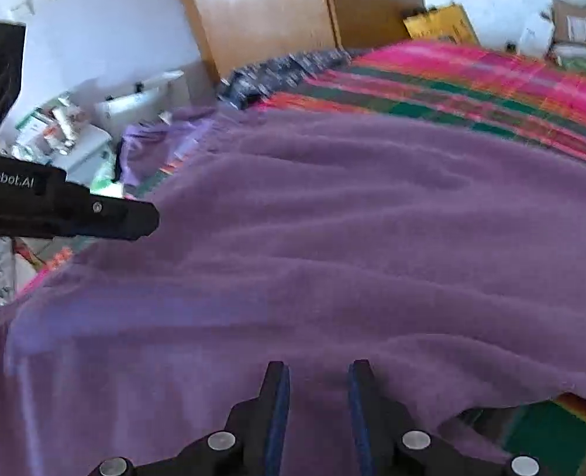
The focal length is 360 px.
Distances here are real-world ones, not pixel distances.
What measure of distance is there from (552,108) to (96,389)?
421 millimetres

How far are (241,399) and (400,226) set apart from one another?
0.378 feet

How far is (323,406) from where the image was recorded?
120 mm

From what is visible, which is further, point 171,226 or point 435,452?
point 171,226

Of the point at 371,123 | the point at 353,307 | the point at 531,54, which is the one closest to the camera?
the point at 353,307

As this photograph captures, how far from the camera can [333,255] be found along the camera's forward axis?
6.92 inches

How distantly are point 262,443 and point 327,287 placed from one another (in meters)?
0.087

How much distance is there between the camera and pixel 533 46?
0.827 meters

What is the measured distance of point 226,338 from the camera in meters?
0.158

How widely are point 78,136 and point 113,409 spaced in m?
1.170

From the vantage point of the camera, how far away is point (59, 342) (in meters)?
0.181

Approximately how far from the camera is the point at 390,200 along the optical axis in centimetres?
19.8

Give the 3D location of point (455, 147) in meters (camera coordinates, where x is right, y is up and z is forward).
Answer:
(0.105, 0.062, 0.214)

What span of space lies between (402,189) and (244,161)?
110 millimetres

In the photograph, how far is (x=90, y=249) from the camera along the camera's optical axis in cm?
21.9

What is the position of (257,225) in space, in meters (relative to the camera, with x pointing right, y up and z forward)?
(-0.021, 0.007, 0.209)

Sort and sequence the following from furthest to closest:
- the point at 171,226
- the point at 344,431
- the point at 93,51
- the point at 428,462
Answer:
1. the point at 93,51
2. the point at 171,226
3. the point at 344,431
4. the point at 428,462

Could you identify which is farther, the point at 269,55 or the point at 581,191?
the point at 269,55

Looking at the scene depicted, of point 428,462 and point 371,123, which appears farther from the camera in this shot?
point 371,123

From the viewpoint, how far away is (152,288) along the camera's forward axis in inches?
7.32

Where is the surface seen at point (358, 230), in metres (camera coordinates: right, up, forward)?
(0.034, 0.004, 0.184)

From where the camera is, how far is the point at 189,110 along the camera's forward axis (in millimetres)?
570

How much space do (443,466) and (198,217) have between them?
19.8 centimetres
